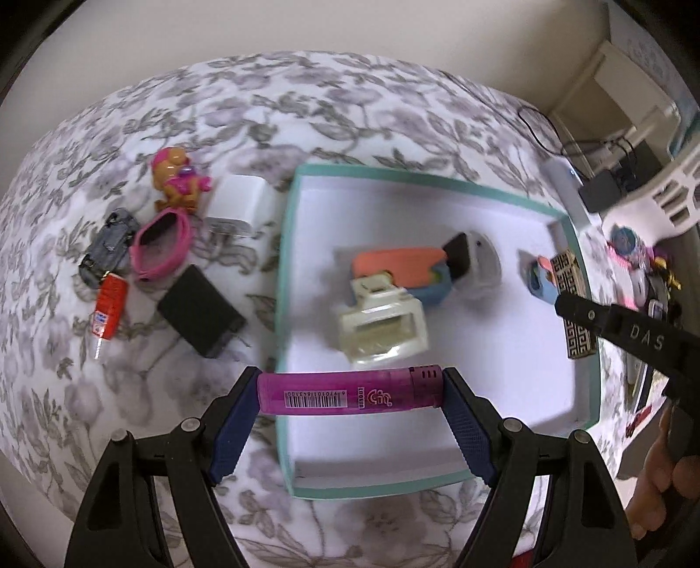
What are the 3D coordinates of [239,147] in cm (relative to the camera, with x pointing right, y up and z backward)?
(-10.9, 15.3, -22.2)

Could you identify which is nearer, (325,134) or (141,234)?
(141,234)

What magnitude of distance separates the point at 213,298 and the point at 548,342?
28.7cm

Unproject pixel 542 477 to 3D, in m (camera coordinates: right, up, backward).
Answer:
(0.194, -0.179, -0.172)

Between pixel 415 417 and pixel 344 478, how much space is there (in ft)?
0.221

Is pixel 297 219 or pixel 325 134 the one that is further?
pixel 325 134

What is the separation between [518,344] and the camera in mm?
201

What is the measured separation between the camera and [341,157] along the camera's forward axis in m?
0.232

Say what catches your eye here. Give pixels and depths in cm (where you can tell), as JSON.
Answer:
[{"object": "pup figurine", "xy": [176, 177], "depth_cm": 18.4}, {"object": "toy car", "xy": [108, 244]}, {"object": "cream plastic block", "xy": [383, 327], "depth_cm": 15.8}, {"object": "grey watch", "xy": [476, 259], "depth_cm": 17.7}, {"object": "red tube", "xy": [108, 307]}, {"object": "teal-rimmed white tray", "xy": [503, 364], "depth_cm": 19.5}]

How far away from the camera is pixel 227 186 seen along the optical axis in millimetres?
181

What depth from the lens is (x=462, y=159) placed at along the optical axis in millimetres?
253

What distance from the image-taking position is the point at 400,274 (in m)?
0.180

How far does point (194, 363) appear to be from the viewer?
17.0 centimetres

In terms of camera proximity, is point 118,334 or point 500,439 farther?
point 118,334

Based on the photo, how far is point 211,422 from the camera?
0.071 m

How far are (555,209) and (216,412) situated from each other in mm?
338

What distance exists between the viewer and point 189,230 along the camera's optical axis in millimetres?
185

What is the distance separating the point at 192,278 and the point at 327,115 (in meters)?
0.225
